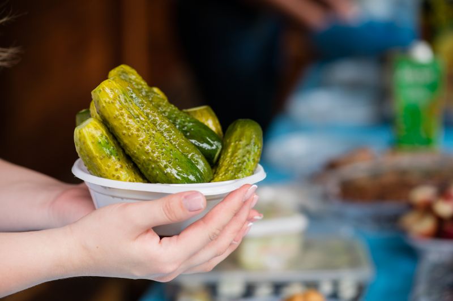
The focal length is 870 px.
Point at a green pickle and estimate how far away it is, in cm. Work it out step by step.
Pixel: (142, 137)
Opposite edges: (96, 87), (186, 183)
Span in the image = √((186 − 96)² + (183 − 87)²) = 132 px
Actual span ≈ 11.1 cm
Distance from the camera = focal length × actual span ÷ span in the image = 870 × 11.1 ÷ 132 = 73.2 cm
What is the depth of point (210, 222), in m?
0.69
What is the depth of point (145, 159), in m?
0.73
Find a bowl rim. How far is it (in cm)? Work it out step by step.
Pixel: (167, 188)
Opposite edges: (72, 173), (261, 180)
Span in the image = √((261 − 72)² + (180 − 173)²) = 189 px
Actual span ≈ 15.6 cm
Distance from the camera = focal length × actual span ÷ span in the image = 870 × 15.6 ÷ 189 = 71.8 cm
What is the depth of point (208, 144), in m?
0.79
